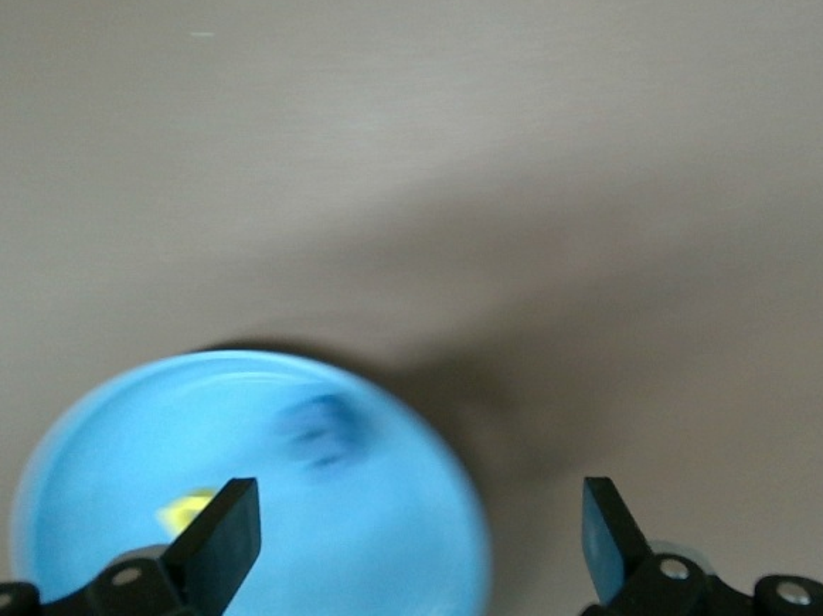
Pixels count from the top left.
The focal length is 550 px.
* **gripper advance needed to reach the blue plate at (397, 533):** 8 centimeters
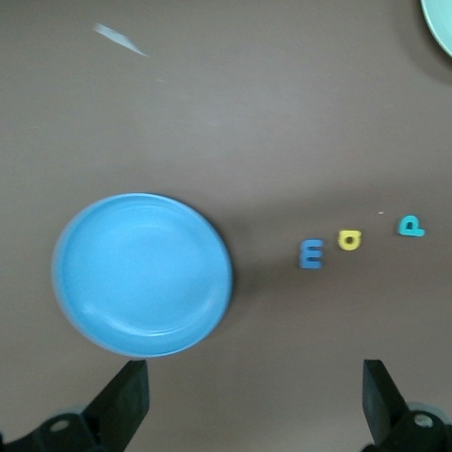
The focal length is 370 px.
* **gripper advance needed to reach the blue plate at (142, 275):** 27 centimeters
